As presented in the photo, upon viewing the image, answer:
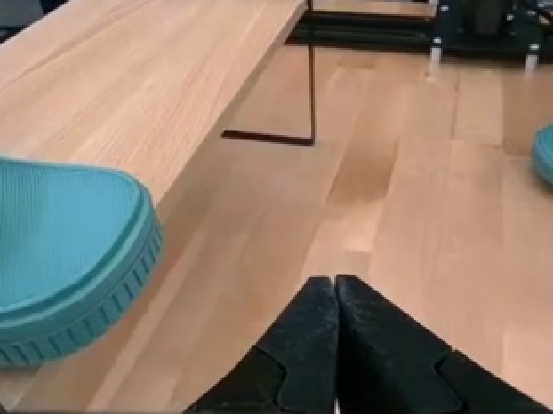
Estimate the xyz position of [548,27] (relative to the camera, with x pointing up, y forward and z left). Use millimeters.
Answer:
(216, 689, -327)

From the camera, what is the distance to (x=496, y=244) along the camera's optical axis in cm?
43.3

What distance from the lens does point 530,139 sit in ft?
1.78

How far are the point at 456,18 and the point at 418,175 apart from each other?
28.9cm

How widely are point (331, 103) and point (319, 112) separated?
25 mm

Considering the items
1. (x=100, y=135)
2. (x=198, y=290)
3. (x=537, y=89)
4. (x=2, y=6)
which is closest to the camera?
(x=100, y=135)

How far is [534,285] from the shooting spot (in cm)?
39.8

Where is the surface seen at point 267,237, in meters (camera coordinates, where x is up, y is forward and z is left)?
(-0.024, 0.451, 0.007)

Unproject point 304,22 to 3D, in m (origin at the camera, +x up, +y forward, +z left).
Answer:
(0.241, 0.751, -0.037)

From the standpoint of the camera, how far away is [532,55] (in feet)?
2.12

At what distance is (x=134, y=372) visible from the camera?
14.04 inches

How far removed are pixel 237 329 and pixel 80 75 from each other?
191 millimetres

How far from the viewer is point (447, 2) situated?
71.8 centimetres

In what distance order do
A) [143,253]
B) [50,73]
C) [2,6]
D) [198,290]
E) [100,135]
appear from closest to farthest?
1. [143,253]
2. [100,135]
3. [50,73]
4. [198,290]
5. [2,6]

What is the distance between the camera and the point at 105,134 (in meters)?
0.30

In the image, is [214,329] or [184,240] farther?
[184,240]

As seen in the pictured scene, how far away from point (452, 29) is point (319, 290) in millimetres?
661

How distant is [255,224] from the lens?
0.46m

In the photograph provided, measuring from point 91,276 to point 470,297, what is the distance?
0.29 meters

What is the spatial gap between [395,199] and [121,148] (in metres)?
0.26

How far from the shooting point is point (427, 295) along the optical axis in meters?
0.40

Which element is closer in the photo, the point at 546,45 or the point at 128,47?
the point at 128,47

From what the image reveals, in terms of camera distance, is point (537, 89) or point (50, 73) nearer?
point (50, 73)
